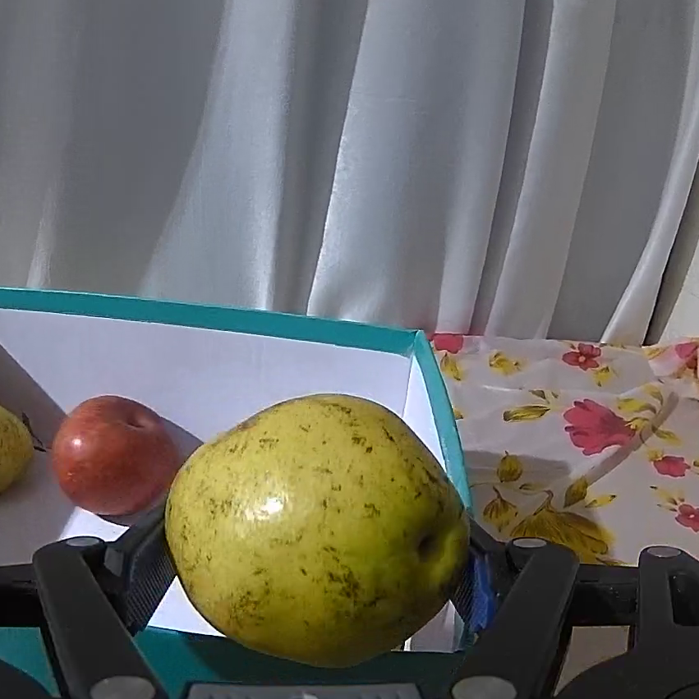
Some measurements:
- If the speckled yellow fruit at (316,526) were pushed directly away from the red apple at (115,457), would it move to the left or right in the image?
(A) left
(B) right
- B
- When the speckled yellow fruit at (316,526) is pulled away from the red apple, which side of the speckled yellow fruit at (316,526) goes last, right or left?
(A) left
(B) right
- A
